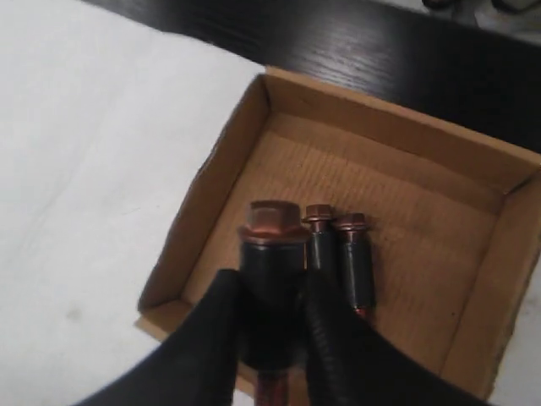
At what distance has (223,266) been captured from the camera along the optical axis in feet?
0.830

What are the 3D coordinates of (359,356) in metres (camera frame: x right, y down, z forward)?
(0.016, 0.031, 0.075)

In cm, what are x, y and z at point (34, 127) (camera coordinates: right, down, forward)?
(-17.2, -4.1, 30.3)

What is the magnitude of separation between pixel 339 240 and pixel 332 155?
0.186 feet

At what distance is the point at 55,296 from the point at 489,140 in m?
0.271

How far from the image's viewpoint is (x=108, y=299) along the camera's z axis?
0.857 ft

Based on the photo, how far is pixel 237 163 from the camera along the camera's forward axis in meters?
0.260

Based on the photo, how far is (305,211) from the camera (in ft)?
0.829

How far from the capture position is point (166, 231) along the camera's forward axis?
266 mm

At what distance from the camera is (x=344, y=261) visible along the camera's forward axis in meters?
0.227

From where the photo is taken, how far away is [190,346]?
7.7 cm

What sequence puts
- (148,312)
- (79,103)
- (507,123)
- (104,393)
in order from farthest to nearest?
(79,103), (507,123), (148,312), (104,393)

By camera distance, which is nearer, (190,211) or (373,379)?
(373,379)

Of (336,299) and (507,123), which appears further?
(507,123)

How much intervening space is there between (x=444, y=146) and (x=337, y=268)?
0.288 feet

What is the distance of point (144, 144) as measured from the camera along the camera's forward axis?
284mm

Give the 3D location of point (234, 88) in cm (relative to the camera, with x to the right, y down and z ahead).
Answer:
(-2.5, -6.5, 28.2)

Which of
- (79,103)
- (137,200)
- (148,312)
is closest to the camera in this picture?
(148,312)

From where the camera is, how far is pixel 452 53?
0.265 m

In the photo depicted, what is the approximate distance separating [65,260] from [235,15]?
203 millimetres

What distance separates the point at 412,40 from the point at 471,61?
3.8cm

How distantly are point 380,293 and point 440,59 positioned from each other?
5.94 inches

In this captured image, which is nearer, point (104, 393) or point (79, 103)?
point (104, 393)
